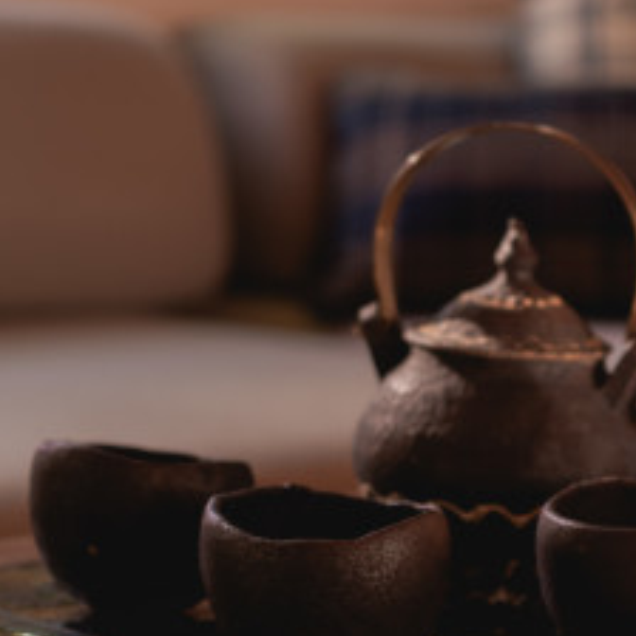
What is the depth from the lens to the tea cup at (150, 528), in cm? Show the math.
Opposite edges: (28, 484), (253, 484)
Physical span across the view ≈ 11.2 cm
Span in the image = 253 - 28 = 225 px
Focal length ≈ 2120 px
Depth = focal length * physical span / span in the image = 2120 * 11.2 / 225 = 105.5 cm
